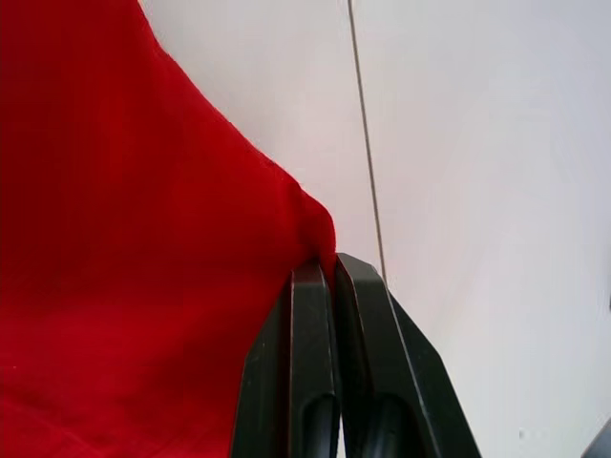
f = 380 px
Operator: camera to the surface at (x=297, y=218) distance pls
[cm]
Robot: It's 9.5cm away.
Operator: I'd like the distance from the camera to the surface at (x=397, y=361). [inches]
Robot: Roughly 2.4in from the viewpoint.
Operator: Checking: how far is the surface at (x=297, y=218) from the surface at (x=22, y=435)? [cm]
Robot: Around 9.8cm.
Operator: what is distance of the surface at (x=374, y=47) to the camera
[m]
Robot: Estimated at 0.169m.
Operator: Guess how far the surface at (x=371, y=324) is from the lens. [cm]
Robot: It's 6.5cm away.
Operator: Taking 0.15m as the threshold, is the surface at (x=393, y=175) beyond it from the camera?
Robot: yes
